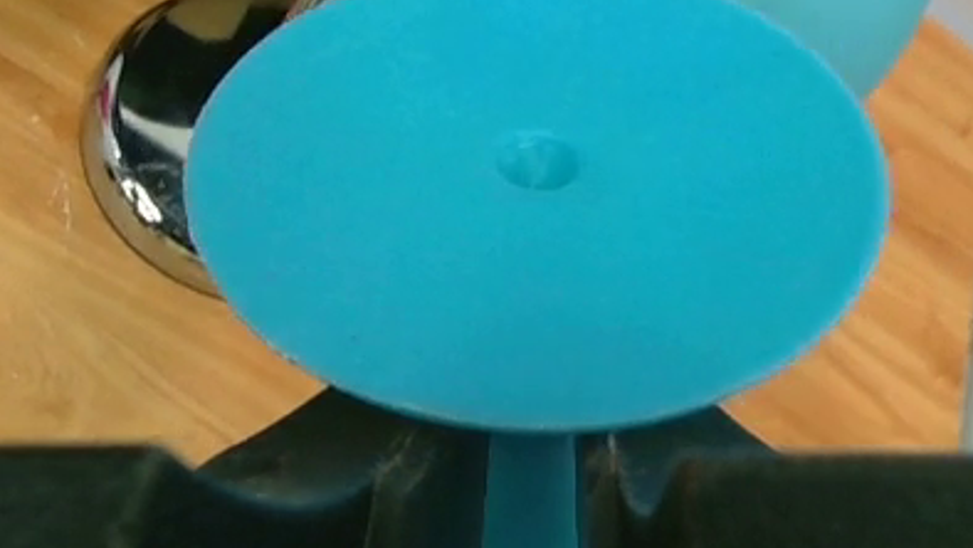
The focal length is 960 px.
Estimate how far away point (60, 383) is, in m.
0.34
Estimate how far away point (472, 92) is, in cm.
11.2
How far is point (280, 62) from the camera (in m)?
0.11
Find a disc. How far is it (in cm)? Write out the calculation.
Position in the image: (509, 193)
Endpoints: (188, 197), (887, 197)
Size in pixels = 887 - 188 = 699 px
Actual size ~ 7.2 cm
Distance from the camera = focal length * actual size / size in pixels = 960 * 7.2 / 699 = 9.9 cm
